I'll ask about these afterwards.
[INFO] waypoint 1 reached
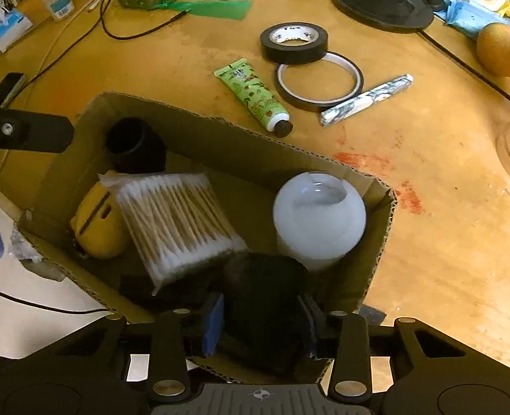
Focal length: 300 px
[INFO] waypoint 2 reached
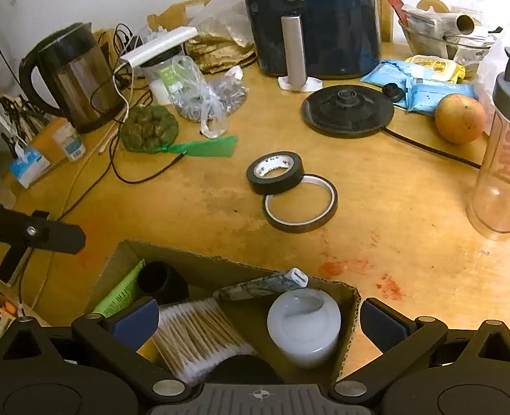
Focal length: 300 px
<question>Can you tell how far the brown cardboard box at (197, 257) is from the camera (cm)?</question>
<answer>26.7 cm, roughly.</answer>
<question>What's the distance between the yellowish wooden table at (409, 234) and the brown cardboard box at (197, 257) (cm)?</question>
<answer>I'd say 22.4 cm.</answer>
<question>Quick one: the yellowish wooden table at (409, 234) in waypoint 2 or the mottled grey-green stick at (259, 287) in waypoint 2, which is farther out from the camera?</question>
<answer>The yellowish wooden table is further away.</answer>
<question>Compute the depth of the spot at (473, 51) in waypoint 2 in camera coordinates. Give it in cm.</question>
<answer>Approximately 41.6 cm.</answer>
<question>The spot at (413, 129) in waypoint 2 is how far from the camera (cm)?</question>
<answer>That's 42.2 cm.</answer>
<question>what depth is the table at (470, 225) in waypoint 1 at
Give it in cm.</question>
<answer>Around 23.2 cm.</answer>
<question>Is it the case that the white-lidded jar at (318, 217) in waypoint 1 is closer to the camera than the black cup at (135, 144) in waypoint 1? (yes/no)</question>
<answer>Yes.</answer>
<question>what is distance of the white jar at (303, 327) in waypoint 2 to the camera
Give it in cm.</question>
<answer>Approximately 21.1 cm.</answer>
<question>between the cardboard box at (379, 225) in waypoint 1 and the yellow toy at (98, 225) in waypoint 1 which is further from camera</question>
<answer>The yellow toy is the farther one.</answer>
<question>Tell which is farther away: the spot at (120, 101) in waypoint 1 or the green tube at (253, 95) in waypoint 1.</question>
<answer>The green tube at (253, 95) in waypoint 1 lies farther out.</answer>
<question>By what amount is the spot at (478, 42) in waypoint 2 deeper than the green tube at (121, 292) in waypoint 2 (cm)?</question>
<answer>By about 11.0 cm.</answer>
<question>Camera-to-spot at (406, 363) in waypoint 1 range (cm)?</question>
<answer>Depth: 6.6 cm.</answer>
